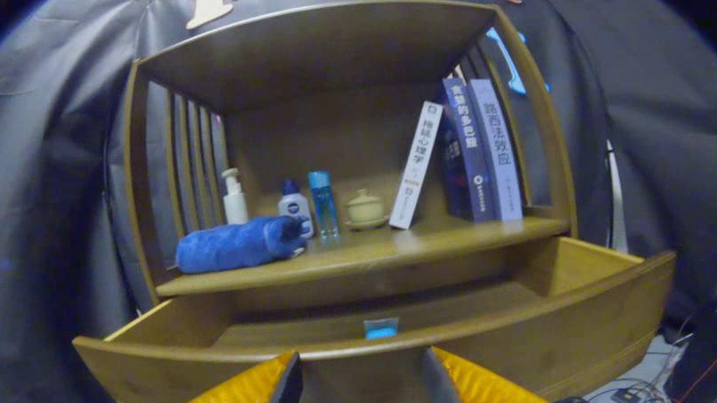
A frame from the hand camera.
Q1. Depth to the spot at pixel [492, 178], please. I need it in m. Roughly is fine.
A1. The camera is 0.41 metres from the spot at pixel [492, 178].

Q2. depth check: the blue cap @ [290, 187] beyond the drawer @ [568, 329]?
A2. yes

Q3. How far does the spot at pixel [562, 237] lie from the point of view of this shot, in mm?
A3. Around 299 millimetres.

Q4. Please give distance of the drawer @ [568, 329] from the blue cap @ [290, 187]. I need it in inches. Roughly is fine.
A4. That's roughly 22 inches.

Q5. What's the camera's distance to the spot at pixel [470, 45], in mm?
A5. The spot at pixel [470, 45] sits about 460 millimetres away.

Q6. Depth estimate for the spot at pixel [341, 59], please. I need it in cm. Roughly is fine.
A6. 50 centimetres, roughly.

